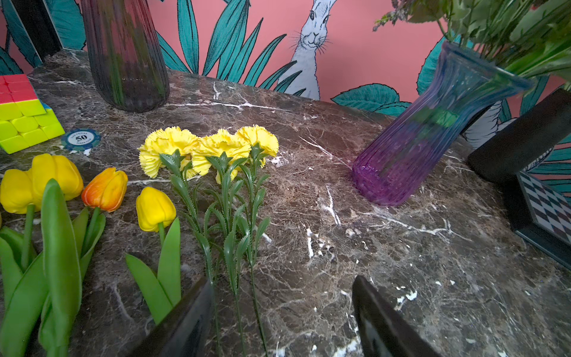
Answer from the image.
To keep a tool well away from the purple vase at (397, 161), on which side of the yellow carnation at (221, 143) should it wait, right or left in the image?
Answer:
left
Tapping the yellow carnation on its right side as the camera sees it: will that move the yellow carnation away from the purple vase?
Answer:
yes
